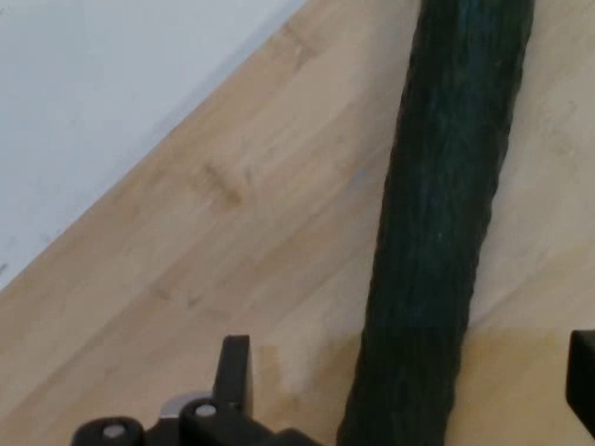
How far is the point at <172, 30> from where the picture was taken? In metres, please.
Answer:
0.329 m
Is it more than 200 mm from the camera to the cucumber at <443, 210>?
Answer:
Yes
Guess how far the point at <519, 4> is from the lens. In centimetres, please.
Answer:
25.7 cm
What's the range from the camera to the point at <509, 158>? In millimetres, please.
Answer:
283 mm
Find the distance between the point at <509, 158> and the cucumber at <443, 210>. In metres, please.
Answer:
0.047 m
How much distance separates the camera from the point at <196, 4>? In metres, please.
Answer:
0.327 m
